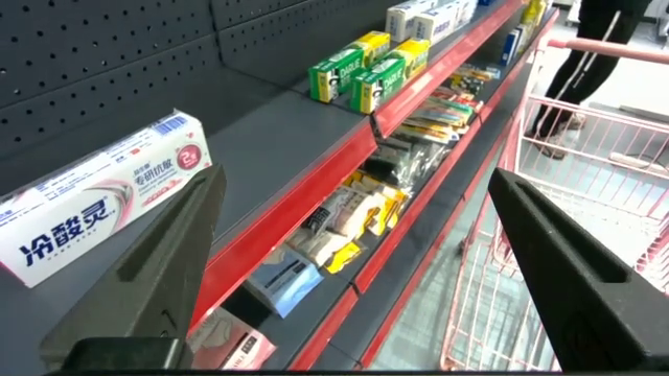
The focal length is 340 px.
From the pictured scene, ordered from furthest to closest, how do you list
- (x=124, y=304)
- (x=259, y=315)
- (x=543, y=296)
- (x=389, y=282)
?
(x=389, y=282) > (x=259, y=315) > (x=543, y=296) > (x=124, y=304)

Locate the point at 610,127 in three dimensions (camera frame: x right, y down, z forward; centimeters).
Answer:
(164.8, -40.3, 206.9)

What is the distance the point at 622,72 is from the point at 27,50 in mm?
3496

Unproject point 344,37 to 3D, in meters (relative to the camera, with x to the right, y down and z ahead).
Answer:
(0.017, -0.320, 0.698)

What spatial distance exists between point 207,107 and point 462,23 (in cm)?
56.6

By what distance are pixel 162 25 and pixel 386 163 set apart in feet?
2.068

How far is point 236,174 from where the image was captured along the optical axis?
14.89 inches

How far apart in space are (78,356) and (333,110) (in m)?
0.447

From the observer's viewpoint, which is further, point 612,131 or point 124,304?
point 612,131

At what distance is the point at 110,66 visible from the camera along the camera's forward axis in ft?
1.544

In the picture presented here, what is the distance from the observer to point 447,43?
65.9 centimetres

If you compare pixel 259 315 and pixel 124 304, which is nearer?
pixel 124 304

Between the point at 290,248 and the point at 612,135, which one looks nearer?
the point at 290,248

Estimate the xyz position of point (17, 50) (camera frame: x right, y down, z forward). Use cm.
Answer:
(-36.5, -16.5, 39.4)

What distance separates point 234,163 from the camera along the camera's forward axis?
39.3 cm

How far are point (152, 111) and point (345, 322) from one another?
84.5cm

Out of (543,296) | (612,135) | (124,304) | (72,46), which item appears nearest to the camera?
(124,304)

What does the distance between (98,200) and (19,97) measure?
0.239 m

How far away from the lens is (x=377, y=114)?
0.481 meters

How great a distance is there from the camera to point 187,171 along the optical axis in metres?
0.357

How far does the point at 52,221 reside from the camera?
273mm

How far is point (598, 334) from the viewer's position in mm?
80

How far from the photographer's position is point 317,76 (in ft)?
1.569
